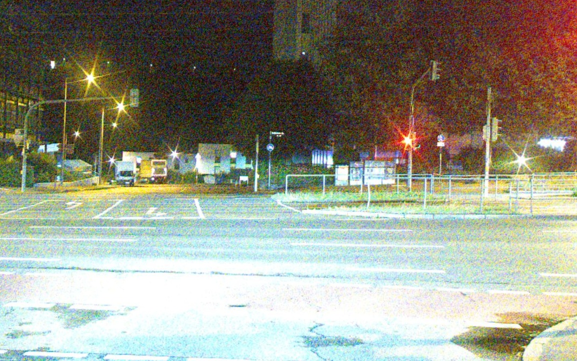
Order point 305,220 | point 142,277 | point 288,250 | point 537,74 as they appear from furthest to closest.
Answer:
1. point 537,74
2. point 305,220
3. point 288,250
4. point 142,277

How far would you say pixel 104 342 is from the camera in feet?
24.6

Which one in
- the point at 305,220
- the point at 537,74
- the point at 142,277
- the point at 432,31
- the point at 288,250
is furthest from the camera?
the point at 432,31

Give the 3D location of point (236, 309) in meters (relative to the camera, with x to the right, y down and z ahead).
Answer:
(-0.56, 1.34, 9.42)

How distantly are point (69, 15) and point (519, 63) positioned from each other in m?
31.4

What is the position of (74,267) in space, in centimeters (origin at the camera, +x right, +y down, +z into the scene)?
(-318, 122, 1270)

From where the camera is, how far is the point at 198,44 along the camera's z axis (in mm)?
30922

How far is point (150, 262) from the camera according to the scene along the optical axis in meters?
13.5

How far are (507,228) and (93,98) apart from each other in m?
35.9

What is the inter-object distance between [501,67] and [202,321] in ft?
155

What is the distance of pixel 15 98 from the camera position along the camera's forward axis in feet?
234

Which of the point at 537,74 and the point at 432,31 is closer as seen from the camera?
the point at 537,74

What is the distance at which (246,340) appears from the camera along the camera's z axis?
310 inches

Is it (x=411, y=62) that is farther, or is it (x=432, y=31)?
(x=432, y=31)

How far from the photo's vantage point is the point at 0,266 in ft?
41.1

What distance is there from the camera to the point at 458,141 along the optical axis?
63.0 m

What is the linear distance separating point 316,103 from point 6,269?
159 feet

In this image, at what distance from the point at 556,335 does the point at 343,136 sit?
44058 mm

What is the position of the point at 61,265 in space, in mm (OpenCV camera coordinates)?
(-3404, 1220, 12862)

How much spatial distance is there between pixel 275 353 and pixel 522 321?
3.23 metres

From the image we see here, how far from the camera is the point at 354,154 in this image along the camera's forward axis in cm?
6164

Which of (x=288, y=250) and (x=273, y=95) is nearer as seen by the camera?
(x=288, y=250)

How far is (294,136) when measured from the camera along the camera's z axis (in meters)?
58.2
